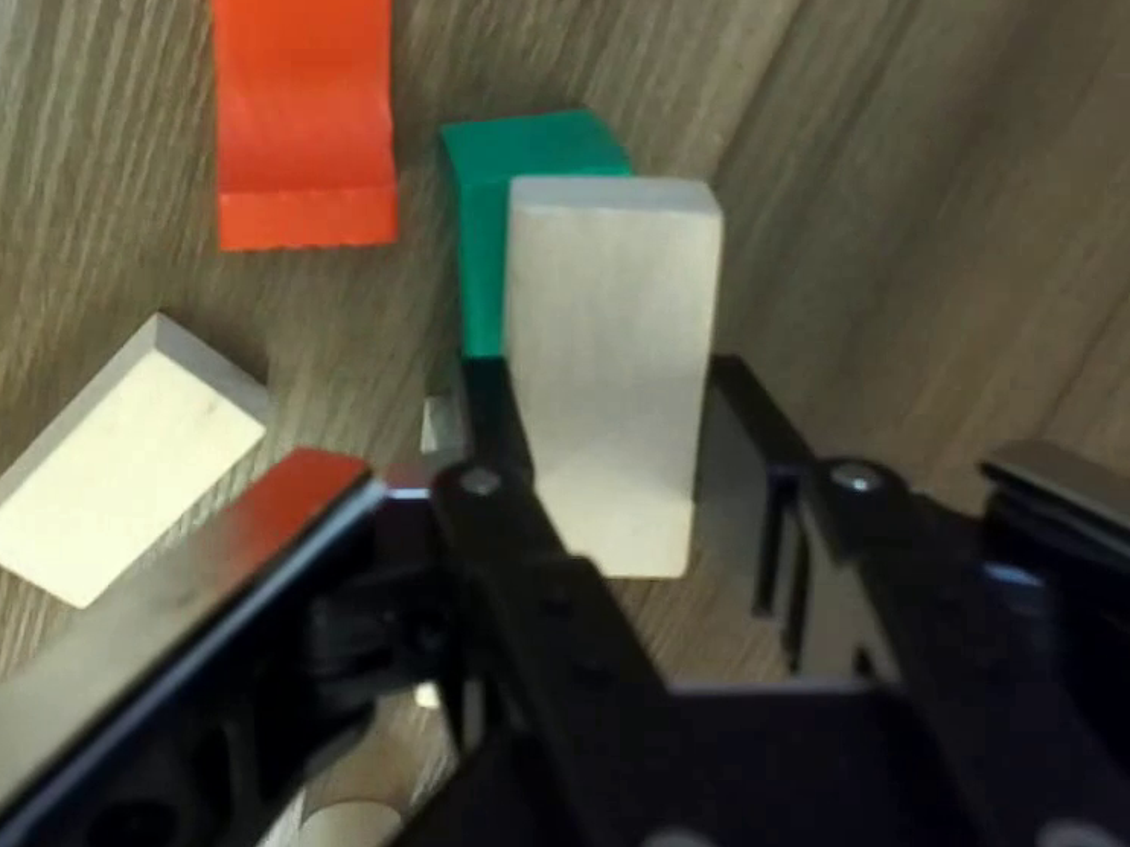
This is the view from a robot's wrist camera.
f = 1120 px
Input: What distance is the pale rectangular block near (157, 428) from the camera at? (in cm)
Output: approx. 23 cm
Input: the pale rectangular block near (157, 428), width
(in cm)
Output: approx. 3 cm
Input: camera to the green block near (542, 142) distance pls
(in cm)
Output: approx. 20 cm
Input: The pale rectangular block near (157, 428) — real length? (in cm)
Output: approx. 7 cm
